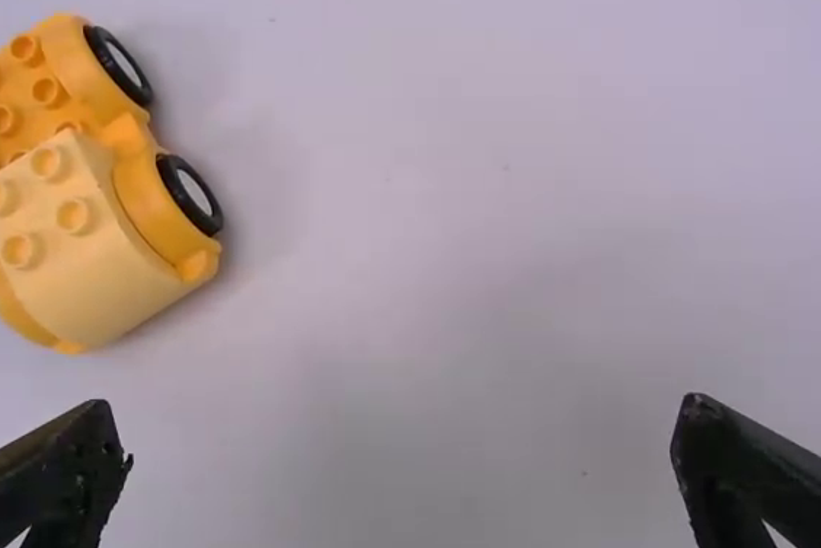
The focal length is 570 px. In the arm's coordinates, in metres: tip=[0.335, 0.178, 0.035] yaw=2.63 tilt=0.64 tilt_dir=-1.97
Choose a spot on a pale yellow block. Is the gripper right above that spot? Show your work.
Pale yellow block: at (79, 244)
Where the gripper would land: (418, 387)
Gap right in the image ≈ -0.081 m
Gap up in the image ≈ 0.037 m
Image right, in the arm's axes = (cos(yaw), sin(yaw)) = (cos(2.63), sin(2.63)) = (-0.872, 0.490)
Image up, in the arm's axes = (-sin(yaw), cos(yaw)) = (-0.490, -0.872)
Move = gap right × image right + gap up × image up = -0.081 × (-0.872, 0.490) + 0.037 × (-0.490, -0.872) = (0.053, -0.072) m
New position = tip + move = (0.335, 0.178) + (0.053, -0.072) = (0.388, 0.106) m
Length of the move = √(0.053² + (-0.072)²) = 0.089 m
Lined up (within 0.02 m)? 0.089 ≥ 0.02, so no
